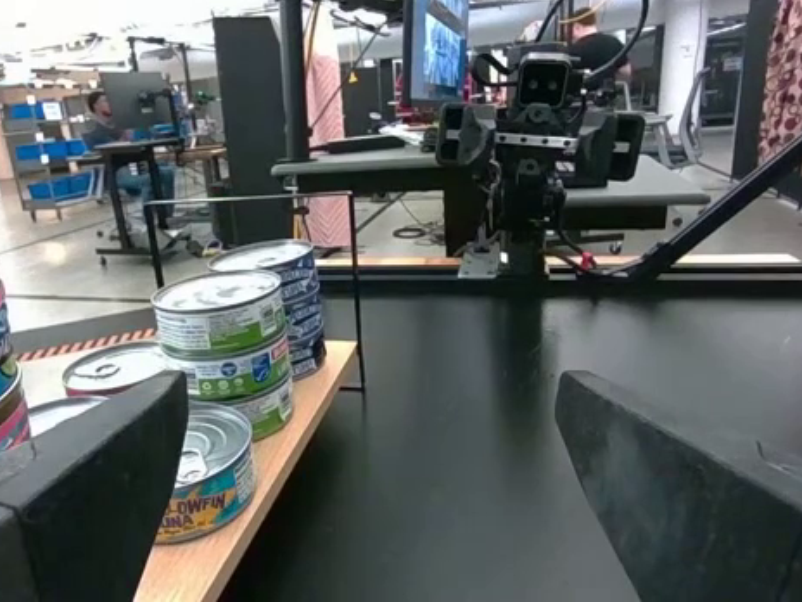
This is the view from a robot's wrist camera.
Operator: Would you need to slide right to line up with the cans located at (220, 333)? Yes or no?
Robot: No.
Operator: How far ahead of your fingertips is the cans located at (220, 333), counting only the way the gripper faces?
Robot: That'd be 21.5 cm.
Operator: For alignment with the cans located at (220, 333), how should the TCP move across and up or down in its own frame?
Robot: The gripper should go 7.4 cm left and 8.2 cm down.
